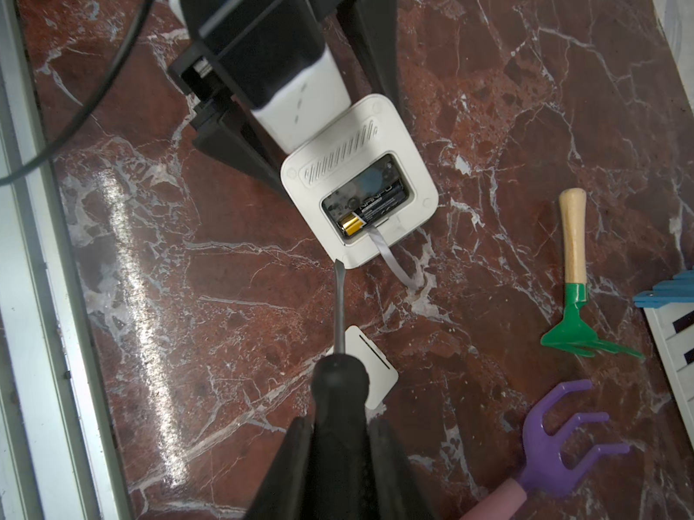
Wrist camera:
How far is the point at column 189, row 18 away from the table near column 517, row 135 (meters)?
0.34 meters
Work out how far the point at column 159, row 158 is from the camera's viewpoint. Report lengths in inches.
9 inches
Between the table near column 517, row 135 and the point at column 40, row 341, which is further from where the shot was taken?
The table near column 517, row 135
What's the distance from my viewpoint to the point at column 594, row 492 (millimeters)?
291 millimeters
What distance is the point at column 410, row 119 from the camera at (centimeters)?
29 centimeters
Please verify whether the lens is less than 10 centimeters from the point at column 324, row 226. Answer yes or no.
No
